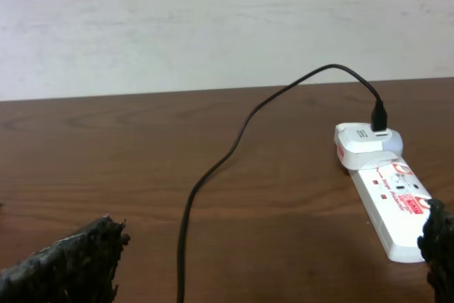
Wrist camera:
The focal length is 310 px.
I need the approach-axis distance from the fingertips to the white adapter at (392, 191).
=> 19 centimeters
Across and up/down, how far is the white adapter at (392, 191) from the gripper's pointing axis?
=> 13 centimeters to the right / 11 centimeters down
